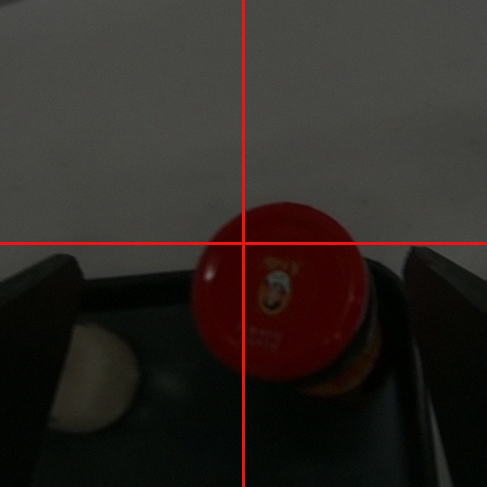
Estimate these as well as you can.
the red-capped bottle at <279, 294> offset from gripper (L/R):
0.012 meters to the right.
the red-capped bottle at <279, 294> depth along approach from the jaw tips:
0.023 meters.
